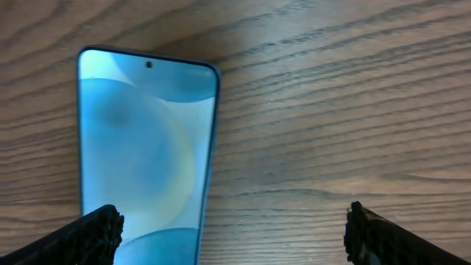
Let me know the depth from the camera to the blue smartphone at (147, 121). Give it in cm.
13.0 cm
